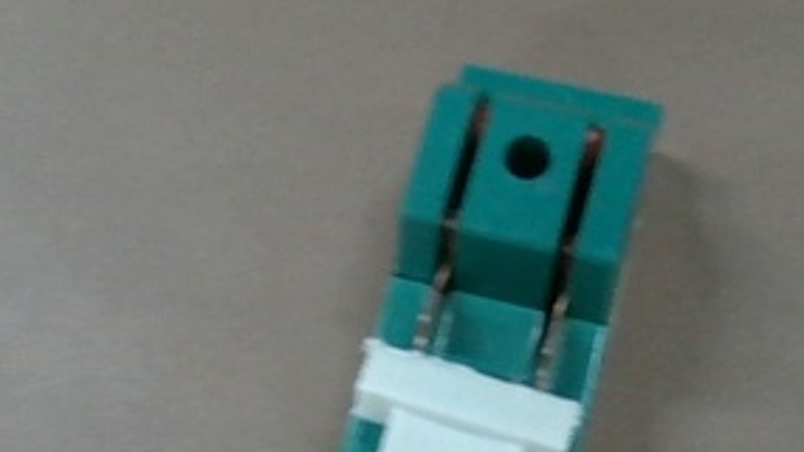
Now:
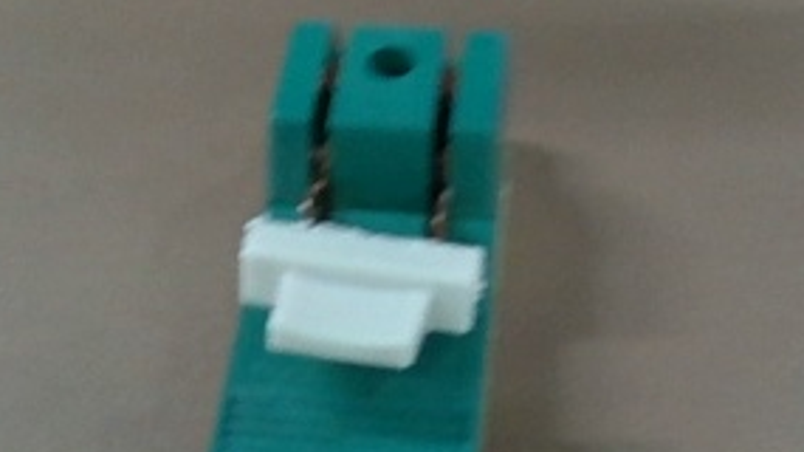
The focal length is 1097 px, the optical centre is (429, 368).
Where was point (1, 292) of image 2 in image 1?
[150, 264]
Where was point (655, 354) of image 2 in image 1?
[751, 426]
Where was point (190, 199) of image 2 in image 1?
[329, 180]
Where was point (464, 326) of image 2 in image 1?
out of view
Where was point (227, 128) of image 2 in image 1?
[372, 95]
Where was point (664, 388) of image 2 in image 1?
out of view
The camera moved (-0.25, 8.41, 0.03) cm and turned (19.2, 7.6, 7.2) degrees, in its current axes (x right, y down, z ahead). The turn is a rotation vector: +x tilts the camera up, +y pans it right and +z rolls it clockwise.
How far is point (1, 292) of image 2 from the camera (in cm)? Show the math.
In image 1: (150, 264)
Lens distortion: small
Corrected for the turn = (150, 264) rotated by (-19.2, -7.6, -7.2) degrees = (-11, 690)
Disparity in y = 690 - 292 = 398 px
Pixels from centre = 690 - 368 = 322 px
Depth = (focal length · move down - pixels from centre · move ahead) / disparity = (1097 · 8.41 - 322 · 0.03) / 398 = (9225.77 - 9.66) / 398 = 9216.11 / 398 = 23.2 cm
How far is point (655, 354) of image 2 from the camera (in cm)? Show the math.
In image 1: (751, 426)
Lens distortion: small
Corrected for the turn = (751, 426) rotated by (-19.2, -7.6, -7.2) degrees = (643, 773)
Disparity in y = 773 - 354 = 419 px
Pixels from centre = 773 - 368 = 405 px
Depth = (focal length · move down - pixels from centre · move ahead) / disparity = (1097 · 8.41 - 405 · 0.03) / 419 = (9225.77 - 12.15) / 419 = 9213.62 / 419 = 22.0 cm
